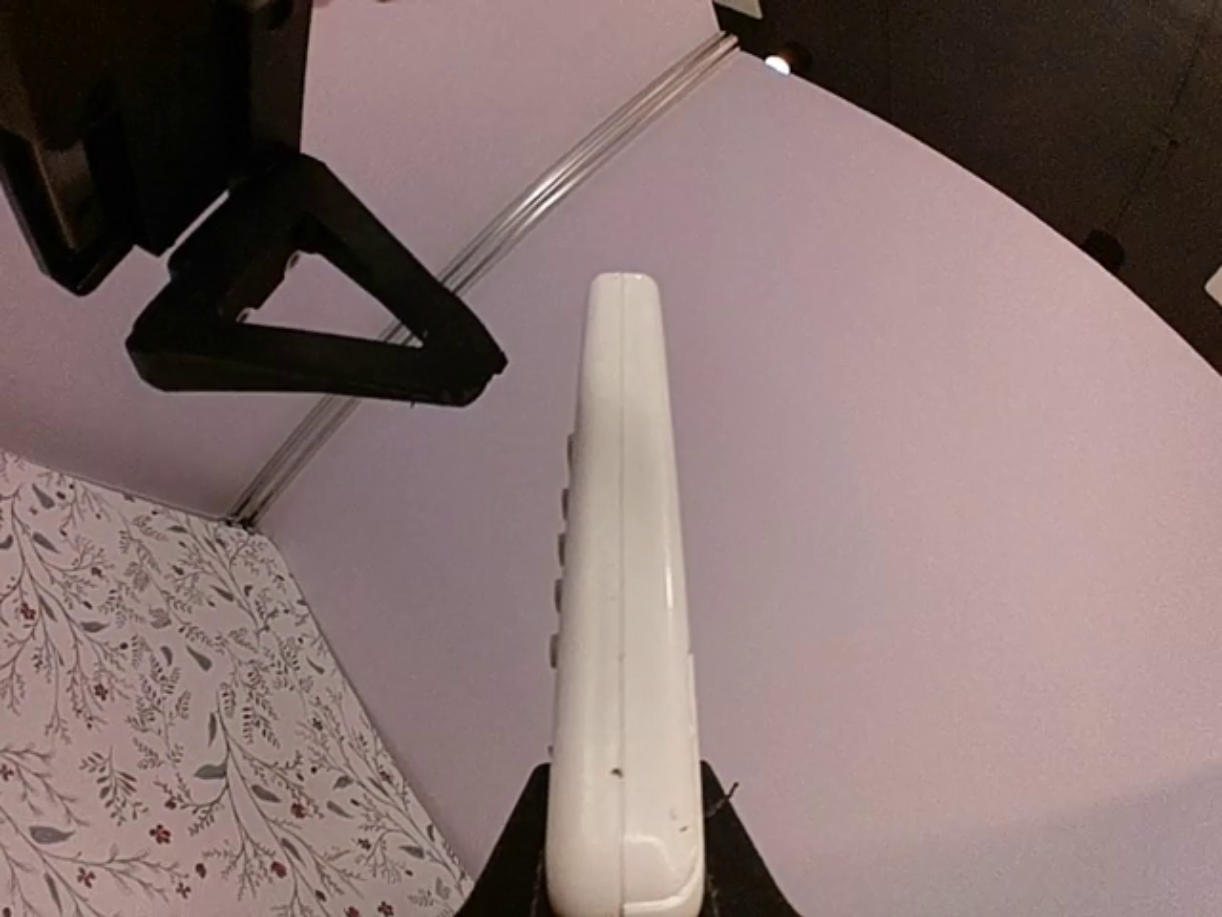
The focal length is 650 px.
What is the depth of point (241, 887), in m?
0.360
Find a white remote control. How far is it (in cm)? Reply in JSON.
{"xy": [625, 816], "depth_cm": 5.7}
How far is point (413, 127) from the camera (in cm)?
61.9
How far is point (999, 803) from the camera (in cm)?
46.3
